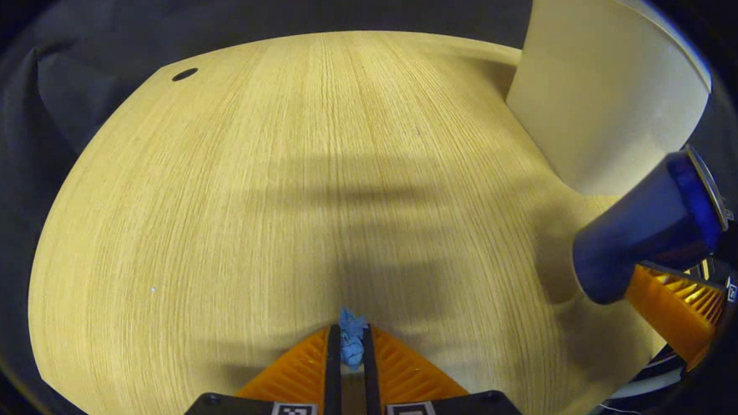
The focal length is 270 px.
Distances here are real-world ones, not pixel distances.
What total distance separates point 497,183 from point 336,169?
124mm

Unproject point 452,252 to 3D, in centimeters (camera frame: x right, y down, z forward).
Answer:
(5.2, 3.1, 15.7)

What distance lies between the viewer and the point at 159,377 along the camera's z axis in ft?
0.306

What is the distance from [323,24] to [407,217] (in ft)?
1.387

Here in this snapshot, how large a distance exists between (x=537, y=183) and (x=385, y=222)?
142mm

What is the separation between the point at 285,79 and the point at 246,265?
0.257m

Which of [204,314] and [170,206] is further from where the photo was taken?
[170,206]

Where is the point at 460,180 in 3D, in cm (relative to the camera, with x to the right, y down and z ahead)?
(6.9, -2.3, 19.1)

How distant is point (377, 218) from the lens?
0.543 ft

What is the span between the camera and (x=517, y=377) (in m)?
0.111

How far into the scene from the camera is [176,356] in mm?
105

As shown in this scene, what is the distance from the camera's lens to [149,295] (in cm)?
12.5

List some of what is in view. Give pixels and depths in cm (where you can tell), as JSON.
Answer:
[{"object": "small blue scrap", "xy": [352, 334], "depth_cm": 11.5}, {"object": "can", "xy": [649, 234]}, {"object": "bin", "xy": [607, 96]}]

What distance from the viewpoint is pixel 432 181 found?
188 millimetres

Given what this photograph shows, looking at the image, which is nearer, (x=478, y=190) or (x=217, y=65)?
(x=478, y=190)

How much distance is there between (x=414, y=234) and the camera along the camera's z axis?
16.1 centimetres

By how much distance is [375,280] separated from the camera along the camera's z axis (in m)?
0.144

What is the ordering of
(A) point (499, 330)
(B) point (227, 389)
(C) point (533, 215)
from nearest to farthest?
(B) point (227, 389) < (A) point (499, 330) < (C) point (533, 215)
